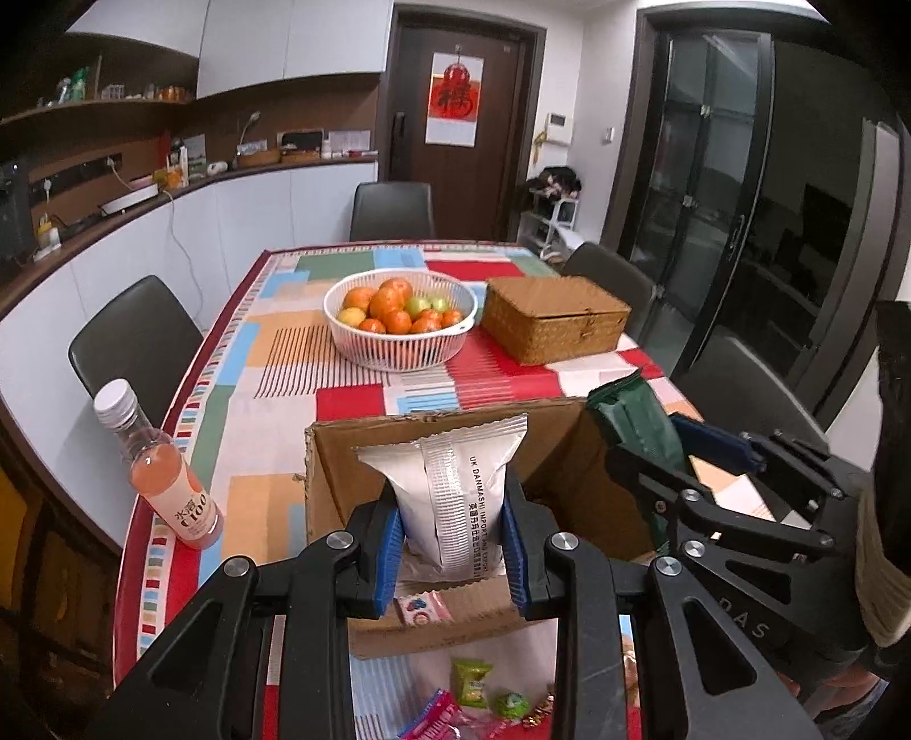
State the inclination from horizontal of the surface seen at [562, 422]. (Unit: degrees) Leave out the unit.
90
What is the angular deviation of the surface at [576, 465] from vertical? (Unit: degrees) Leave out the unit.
2
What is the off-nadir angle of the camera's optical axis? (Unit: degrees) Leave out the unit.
53
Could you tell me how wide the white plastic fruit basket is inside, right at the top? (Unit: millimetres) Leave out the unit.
251
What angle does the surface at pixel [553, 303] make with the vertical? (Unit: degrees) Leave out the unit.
89
